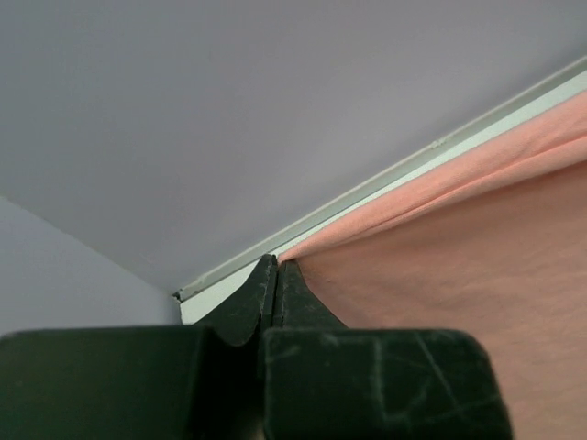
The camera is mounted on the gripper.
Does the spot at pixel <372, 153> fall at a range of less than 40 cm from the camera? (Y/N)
N
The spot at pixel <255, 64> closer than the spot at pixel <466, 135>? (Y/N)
Y
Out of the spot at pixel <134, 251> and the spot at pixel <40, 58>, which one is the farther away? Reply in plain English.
The spot at pixel <134, 251> is the farther one.
